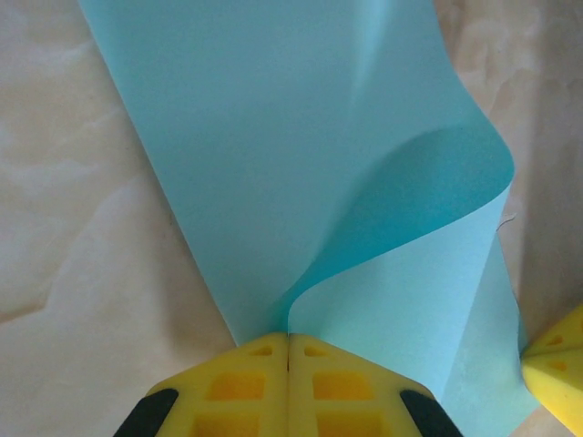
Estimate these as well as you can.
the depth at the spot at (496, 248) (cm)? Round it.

13 centimeters

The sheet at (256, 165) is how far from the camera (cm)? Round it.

9 centimeters

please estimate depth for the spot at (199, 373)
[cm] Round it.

7 centimeters

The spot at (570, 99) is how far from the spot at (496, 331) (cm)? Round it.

10 centimeters

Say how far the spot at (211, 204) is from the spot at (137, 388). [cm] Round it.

5 centimeters

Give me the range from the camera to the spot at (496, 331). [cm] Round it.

13 centimeters

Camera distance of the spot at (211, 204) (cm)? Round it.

9 centimeters

